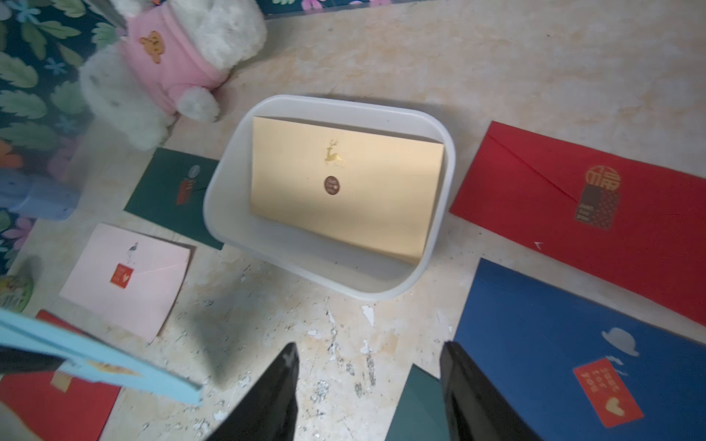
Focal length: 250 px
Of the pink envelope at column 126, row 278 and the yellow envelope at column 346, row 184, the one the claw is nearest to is the yellow envelope.
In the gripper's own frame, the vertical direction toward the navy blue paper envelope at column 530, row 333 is down.
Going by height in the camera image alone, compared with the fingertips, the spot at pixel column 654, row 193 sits higher.
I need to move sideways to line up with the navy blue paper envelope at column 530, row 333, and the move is 14.2 cm to the right.
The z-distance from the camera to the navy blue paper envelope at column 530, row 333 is 21.1 cm.
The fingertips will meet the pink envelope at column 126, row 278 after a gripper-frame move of 34.5 cm to the left, 14.8 cm down and 21.6 cm forward.
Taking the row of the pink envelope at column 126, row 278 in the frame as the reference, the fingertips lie below it.
